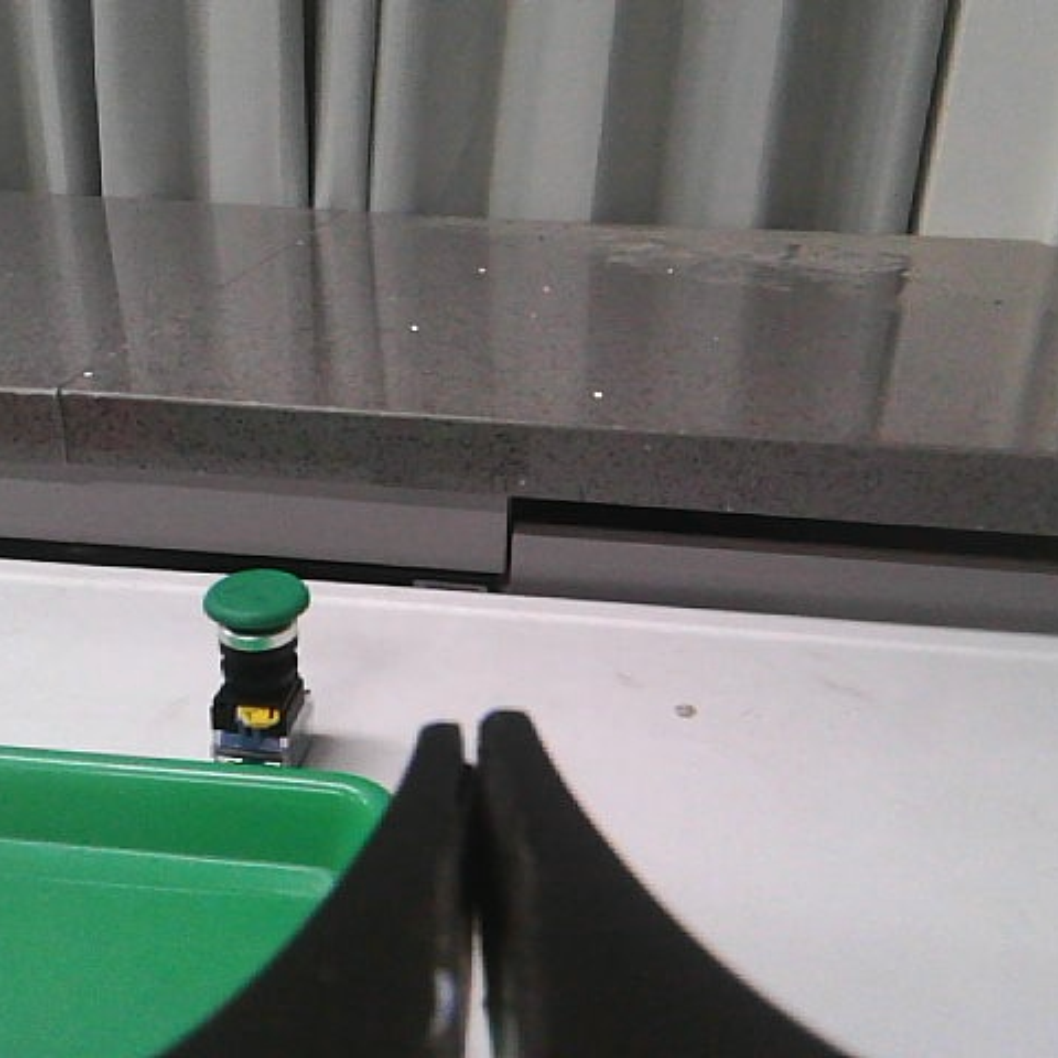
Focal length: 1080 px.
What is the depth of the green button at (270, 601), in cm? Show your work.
Actual size ≈ 3.7 cm
Endpoints: (203, 601), (307, 601)
Size in pixels = 307 − 203 = 104 px
Distance from the camera = focal length × actual size / size in pixels = 1080 × 3.7 / 104 = 38.4 cm
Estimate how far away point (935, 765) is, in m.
0.442
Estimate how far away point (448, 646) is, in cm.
51.3
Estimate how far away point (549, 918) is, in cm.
7.6
